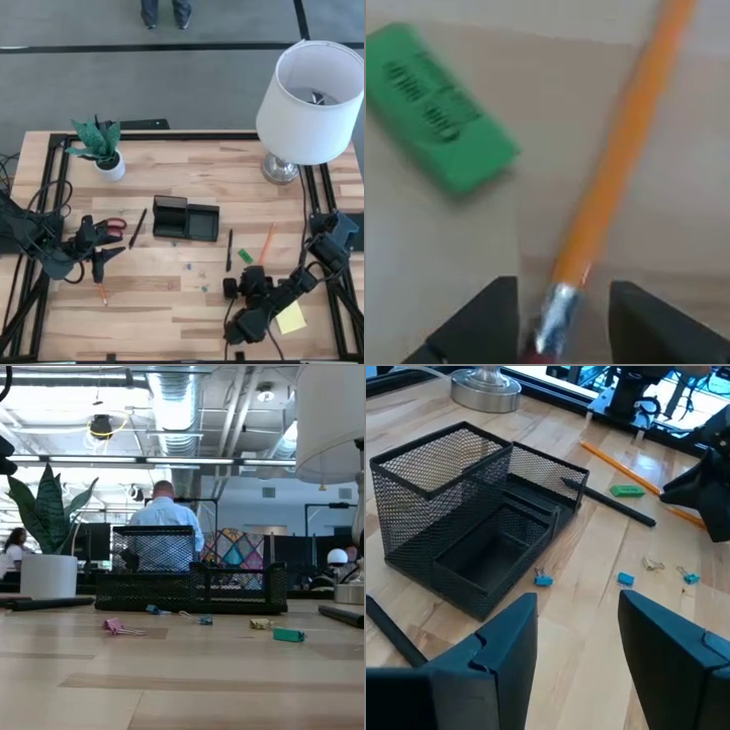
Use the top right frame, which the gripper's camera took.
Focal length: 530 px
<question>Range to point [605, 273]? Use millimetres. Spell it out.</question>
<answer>one hundred twelve millimetres</answer>
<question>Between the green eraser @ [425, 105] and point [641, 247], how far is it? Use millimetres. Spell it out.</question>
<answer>fifty-six millimetres</answer>
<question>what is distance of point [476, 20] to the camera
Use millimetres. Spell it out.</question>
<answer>one hundred thirty-three millimetres</answer>
